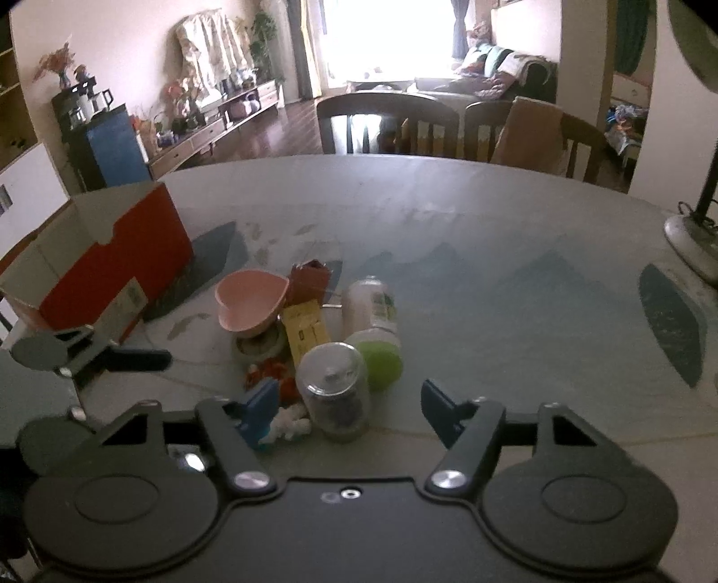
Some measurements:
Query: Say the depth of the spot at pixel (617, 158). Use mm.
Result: 2337 mm.
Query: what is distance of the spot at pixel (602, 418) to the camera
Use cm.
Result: 20.2 cm.
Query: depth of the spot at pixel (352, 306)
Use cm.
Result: 26.1 cm.
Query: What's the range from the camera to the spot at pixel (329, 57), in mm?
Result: 3803 mm.
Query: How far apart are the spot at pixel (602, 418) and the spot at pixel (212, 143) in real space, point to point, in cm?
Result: 353.5 cm.
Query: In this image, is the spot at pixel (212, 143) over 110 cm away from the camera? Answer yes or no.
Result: Yes.
